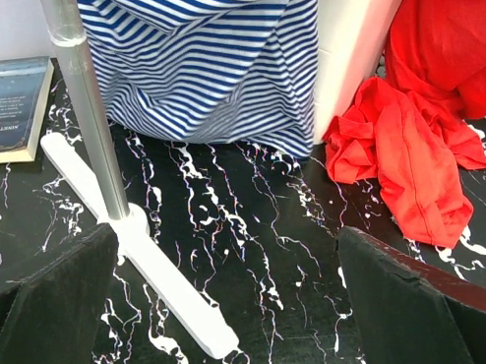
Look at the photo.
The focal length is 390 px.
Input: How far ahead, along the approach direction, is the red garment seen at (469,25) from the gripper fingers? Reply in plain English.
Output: Along where the gripper points, the separation between its tips and the red garment seen at (469,25) is 328 mm.
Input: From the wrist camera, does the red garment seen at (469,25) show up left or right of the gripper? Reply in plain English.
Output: From the hand's current position, the red garment seen at (469,25) is to the right.
